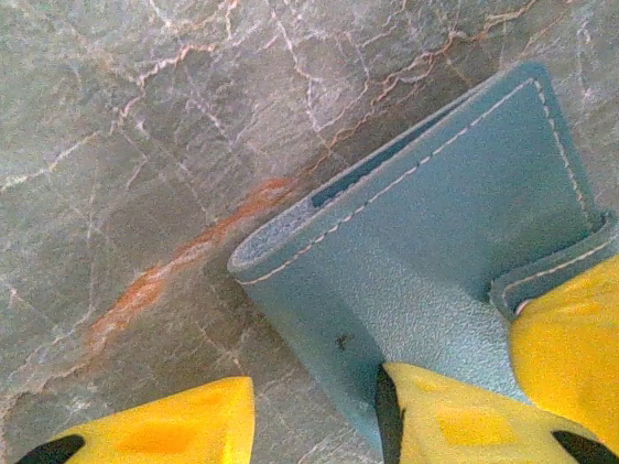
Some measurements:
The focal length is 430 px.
In this picture, how far from the camera is point (199,356), in m? -> approximately 0.098 m
From where the camera is, is point (286,133) the more distant one compared to point (111,435)? -> yes
What is the distance between the camera and point (177,352), in m? -> approximately 0.096 m
Judging from the image, how far is point (177,352) from point (111,435), in m? -> approximately 0.030 m
How far apart, point to point, are point (550,201) and point (410,357), in m? -> approximately 0.044 m
Give me the range from the camera to point (497,63). Report lengths in m. -> approximately 0.101 m
Between point (199,356) and point (497,63), how far is it, in m? -> approximately 0.097 m
Depth to point (550,201), please. Report lengths in m. -> approximately 0.090 m
